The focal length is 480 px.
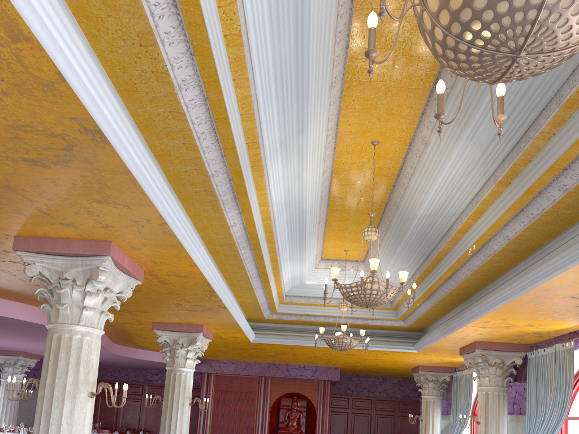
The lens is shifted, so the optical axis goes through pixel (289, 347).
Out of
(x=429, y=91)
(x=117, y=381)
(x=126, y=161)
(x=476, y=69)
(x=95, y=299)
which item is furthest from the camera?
(x=117, y=381)

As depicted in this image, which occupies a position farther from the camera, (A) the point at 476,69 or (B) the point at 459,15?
(A) the point at 476,69

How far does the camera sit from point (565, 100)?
148 inches

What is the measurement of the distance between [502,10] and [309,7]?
2.37 m

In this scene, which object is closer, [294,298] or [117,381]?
[294,298]

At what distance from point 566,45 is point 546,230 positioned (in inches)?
166

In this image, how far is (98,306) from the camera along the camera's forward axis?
5.43 meters

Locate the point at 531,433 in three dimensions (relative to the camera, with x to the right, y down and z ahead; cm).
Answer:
(450, 160, 902)

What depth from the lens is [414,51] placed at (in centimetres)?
444

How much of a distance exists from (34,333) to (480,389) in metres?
9.48

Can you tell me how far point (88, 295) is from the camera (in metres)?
5.26

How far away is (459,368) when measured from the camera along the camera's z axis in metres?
13.9

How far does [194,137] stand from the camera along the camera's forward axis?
13.2 ft

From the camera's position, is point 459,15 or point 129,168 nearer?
point 459,15

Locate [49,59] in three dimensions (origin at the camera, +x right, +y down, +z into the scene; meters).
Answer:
(-1.20, -1.43, 2.41)

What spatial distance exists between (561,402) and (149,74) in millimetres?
7795

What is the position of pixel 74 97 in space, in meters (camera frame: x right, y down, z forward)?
(-1.20, -1.39, 2.70)

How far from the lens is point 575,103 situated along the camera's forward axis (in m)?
3.75

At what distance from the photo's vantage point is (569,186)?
14.6 ft

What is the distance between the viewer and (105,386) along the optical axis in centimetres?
529

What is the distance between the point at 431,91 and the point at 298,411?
1292 centimetres

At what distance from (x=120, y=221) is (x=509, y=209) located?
13.1ft

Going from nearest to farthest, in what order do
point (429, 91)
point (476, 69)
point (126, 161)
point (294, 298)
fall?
point (476, 69)
point (126, 161)
point (429, 91)
point (294, 298)
